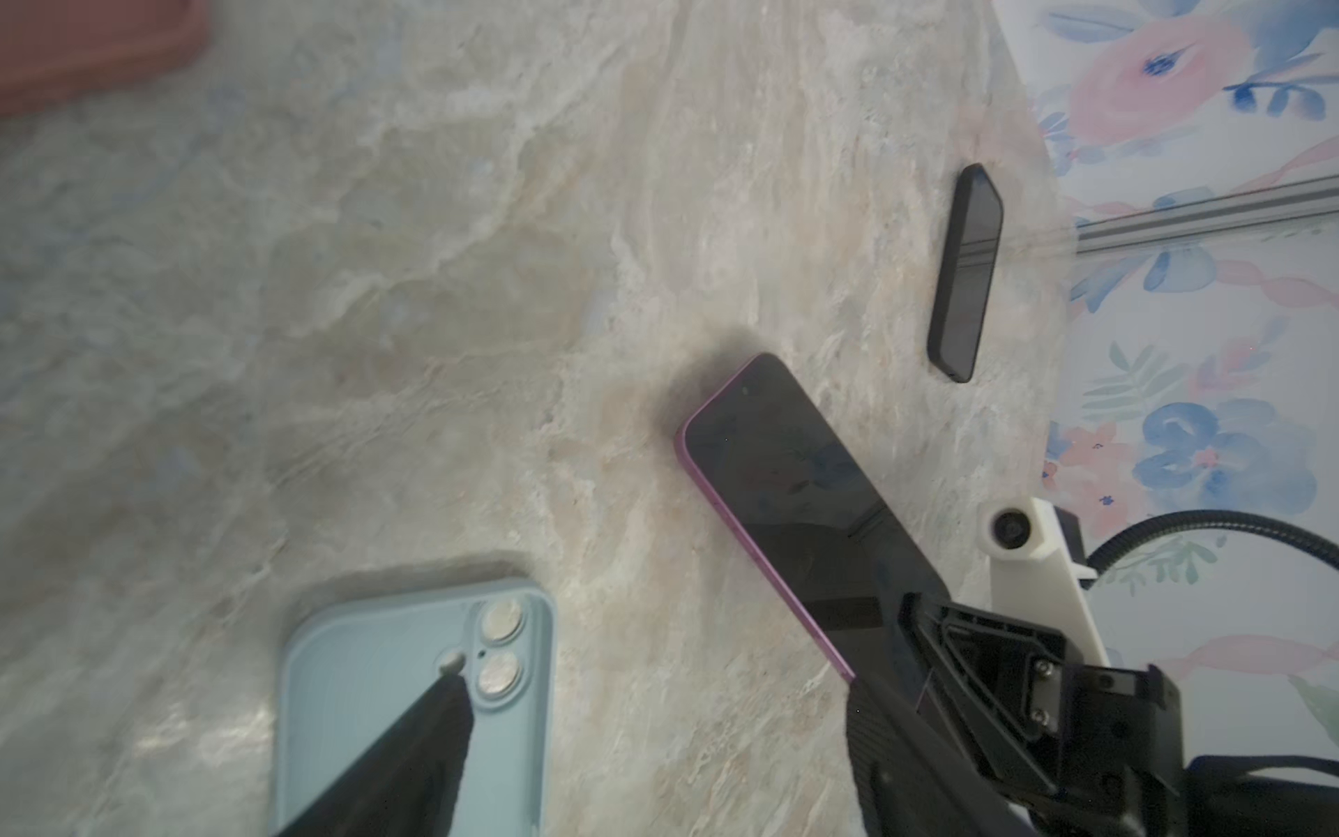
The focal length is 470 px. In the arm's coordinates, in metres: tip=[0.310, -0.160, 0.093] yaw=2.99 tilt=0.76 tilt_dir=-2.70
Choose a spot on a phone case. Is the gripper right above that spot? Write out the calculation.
Phone case: pixel (365, 655)
Spot straight below the gripper: (501, 577)
Error right in the picture ≈ -0.041 m
Error up in the picture ≈ -0.012 m
Picture right, in the arm's axes = (cos(yaw), sin(yaw)) = (cos(2.99), sin(2.99)) = (-0.989, 0.151)
Picture up, in the arm's axes = (-sin(yaw), cos(yaw)) = (-0.151, -0.989)
Move = error right × picture right + error up × picture up = -0.041 × (-0.989, 0.151) + (-0.012) × (-0.151, -0.989) = (0.042, 0.006) m
Goal = tip + move = (0.310, -0.160) + (0.042, 0.006) = (0.352, -0.154) m
Distance to move = √(0.042² + 0.006²) = 0.042 m
Lined up (within 0.02 m)? 0.042 ≥ 0.02, so no
